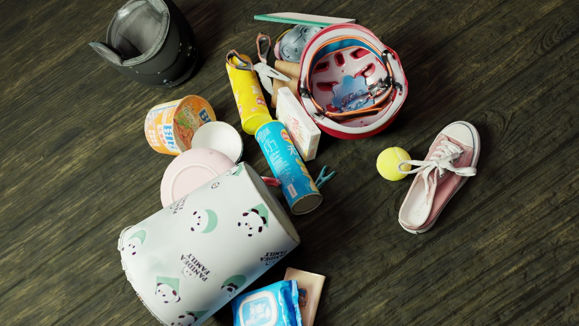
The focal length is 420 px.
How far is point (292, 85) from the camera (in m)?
0.96
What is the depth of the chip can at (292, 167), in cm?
88.1
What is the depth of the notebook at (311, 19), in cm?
103.3
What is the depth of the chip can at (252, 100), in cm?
101.1
